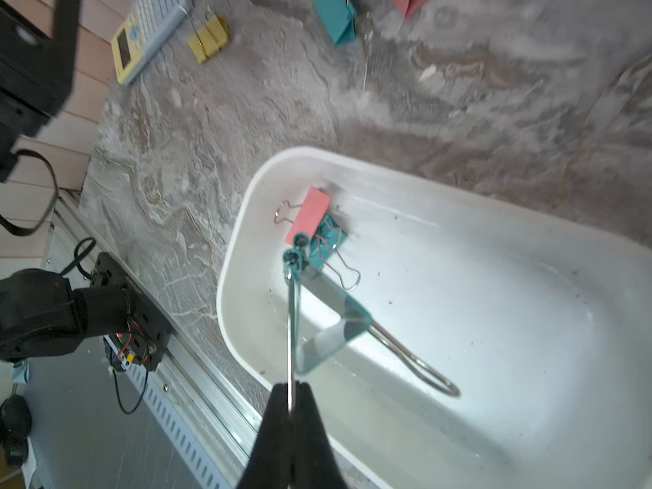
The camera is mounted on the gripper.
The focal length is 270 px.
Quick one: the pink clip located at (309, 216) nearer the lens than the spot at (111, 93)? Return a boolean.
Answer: True
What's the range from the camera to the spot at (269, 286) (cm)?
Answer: Its depth is about 26.6 centimetres.
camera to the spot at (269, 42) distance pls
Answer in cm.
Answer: It's 28.7 centimetres away.
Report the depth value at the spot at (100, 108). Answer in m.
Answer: I'd say 0.478 metres.
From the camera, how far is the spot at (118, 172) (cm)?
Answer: Depth: 39.9 centimetres.
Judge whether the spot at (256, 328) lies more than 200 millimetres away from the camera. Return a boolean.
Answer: True
